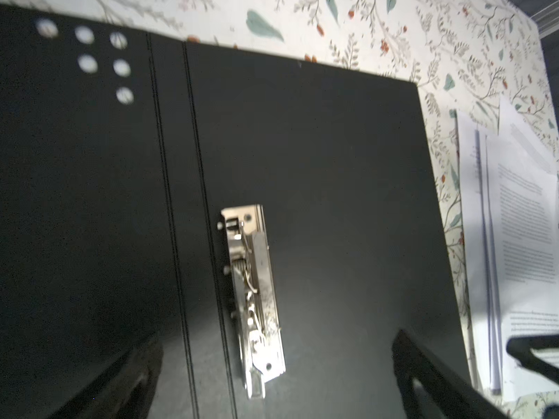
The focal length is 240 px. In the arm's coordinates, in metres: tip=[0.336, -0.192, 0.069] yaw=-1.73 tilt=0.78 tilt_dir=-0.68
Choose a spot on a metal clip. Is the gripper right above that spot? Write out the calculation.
Metal clip: at (254, 297)
Going straight down, the gripper lands at: (238, 319)
Gap right in the image: about 0.011 m
Gap up in the image: about 0.010 m
Image right, in the arm's axes = (cos(yaw), sin(yaw)) = (cos(-1.73), sin(-1.73)) = (-0.159, -0.987)
Image up, in the arm's axes = (-sin(yaw), cos(yaw)) = (0.987, -0.159)
Move = gap right * image right + gap up * image up = 0.011 * (-0.159, -0.987) + 0.010 * (0.987, -0.159) = (0.008, -0.012) m
New position = tip + move = (0.336, -0.192) + (0.008, -0.012) = (0.344, -0.204) m
Distance to move = sqrt(0.008^2 + (-0.012)^2) = 0.014 m
Lined up (within 0.02 m)? 0.014 < 0.02, so yes
